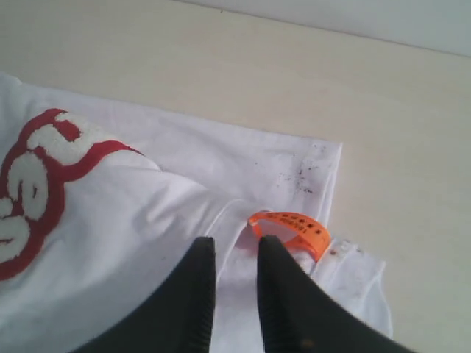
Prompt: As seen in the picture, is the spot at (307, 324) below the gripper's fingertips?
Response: yes

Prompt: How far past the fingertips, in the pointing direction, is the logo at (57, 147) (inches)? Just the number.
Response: 7.1

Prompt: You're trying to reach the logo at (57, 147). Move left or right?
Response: left

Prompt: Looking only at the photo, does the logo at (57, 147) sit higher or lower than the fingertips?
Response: higher

